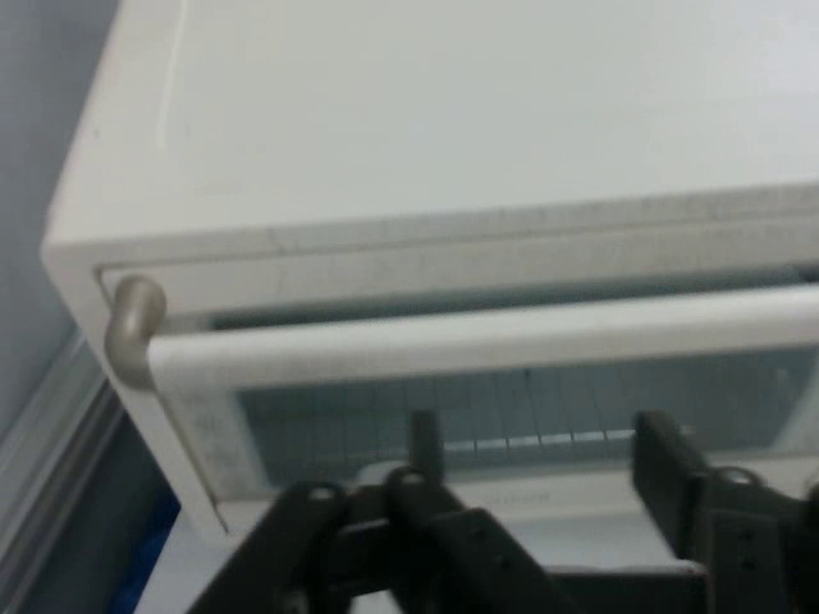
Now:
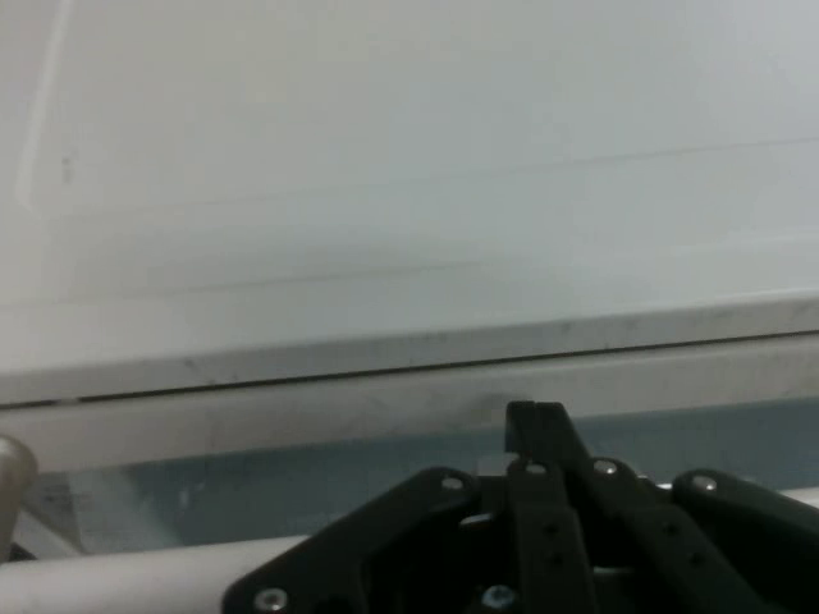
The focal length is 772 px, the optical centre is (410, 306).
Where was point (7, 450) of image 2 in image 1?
[148, 288]
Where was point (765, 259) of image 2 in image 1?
[626, 172]
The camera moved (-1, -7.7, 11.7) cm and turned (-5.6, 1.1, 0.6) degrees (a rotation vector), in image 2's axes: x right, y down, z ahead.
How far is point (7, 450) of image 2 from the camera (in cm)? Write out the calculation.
Match in image 1: (148, 288)
Lens distortion: small
Corrected for the turn = (148, 288) rotated by (5.6, -1.1, -0.6) degrees = (129, 215)
Shift in y = 215 - 450 = -235 px
Pixels from centre = 215 - 306 = -91 px
Depth = (focal length × move down - pixels from centre × move ahead) / shift = (772 × (-7.7) - (-91) × 11.7) / (-235) = (-5944.4 - (-1064.7)) / (-235) = -4879.7 / (-235) = 20.8 cm
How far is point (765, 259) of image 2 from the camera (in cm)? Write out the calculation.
Match in image 1: (626, 172)
Lens distortion: small
Corrected for the turn = (626, 172) rotated by (5.6, -1.1, -0.6) degrees = (613, 91)
Shift in y = 91 - 259 = -168 px
Pixels from centre = 91 - 306 = -215 px
Depth = (focal length × move down - pixels from centre × move ahead) / shift = (772 × (-7.7) - (-215) × 11.7) / (-168) = (-5944.4 - (-2515.5)) / (-168) = -3428.9 / (-168) = 20.4 cm
